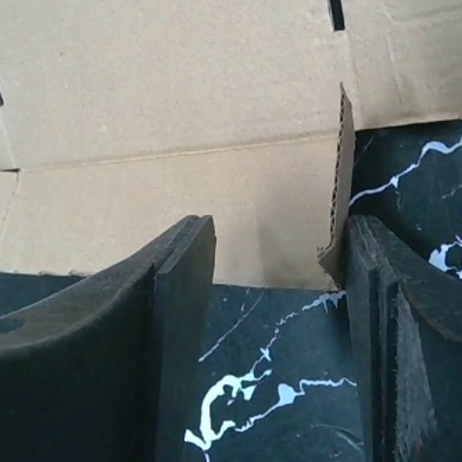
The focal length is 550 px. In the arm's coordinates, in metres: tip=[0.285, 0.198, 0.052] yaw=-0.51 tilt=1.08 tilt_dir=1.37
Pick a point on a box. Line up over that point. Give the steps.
Box: at (157, 6)
Where the gripper would land: (303, 226)
Offset right in the image ≈ -0.055 m
Offset up in the image ≈ 0.077 m
Image right, in the arm's axes = (cos(yaw), sin(yaw)) = (cos(-0.51), sin(-0.51)) = (0.873, -0.488)
Image up, in the arm's axes = (-sin(yaw), cos(yaw)) = (0.488, 0.873)
Move = offset right × image right + offset up × image up = -0.055 × (0.873, -0.488) + 0.077 × (0.488, 0.873) = (-0.010, 0.094) m
Target = tip + move = (0.285, 0.198) + (-0.010, 0.094) = (0.275, 0.292) m
Distance to move = √((-0.010)² + 0.094²) = 0.095 m
Lined up to begin with (within 0.02 m)? 0.095 ≥ 0.02, so no
